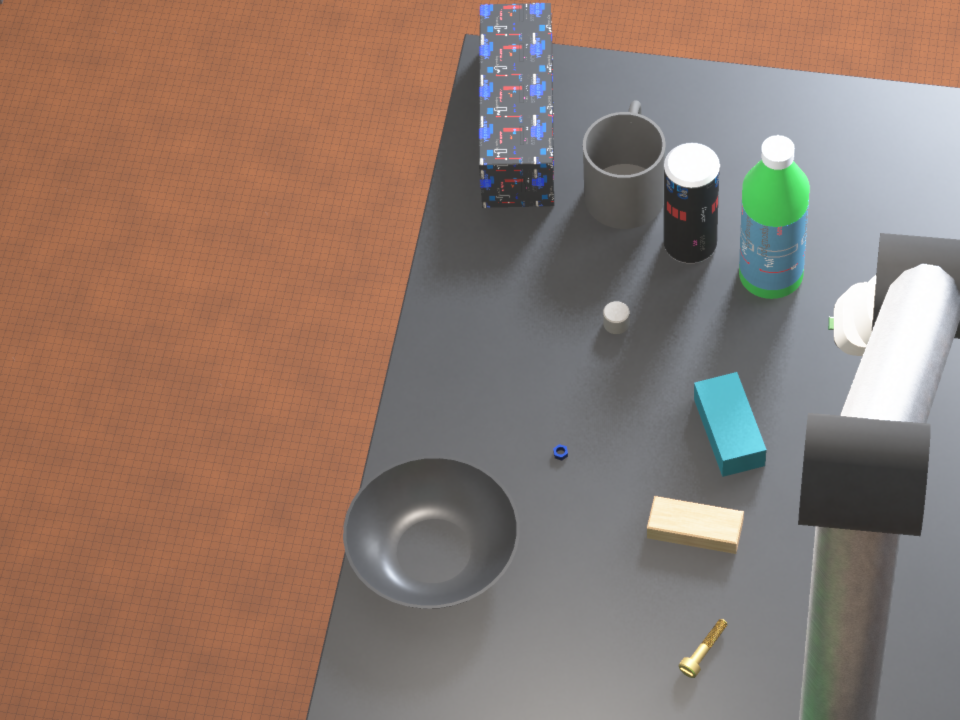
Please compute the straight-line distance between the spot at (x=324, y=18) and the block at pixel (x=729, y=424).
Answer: About 1.64 m apart.
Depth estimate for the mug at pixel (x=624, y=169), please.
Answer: The depth is 3.16 m.
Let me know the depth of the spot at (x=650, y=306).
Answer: Estimated at 3.07 m.
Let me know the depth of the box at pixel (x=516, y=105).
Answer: The box at pixel (x=516, y=105) sits about 3.12 m away.
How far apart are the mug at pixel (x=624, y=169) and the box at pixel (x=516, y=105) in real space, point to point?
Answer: Around 0.13 m, point to point.
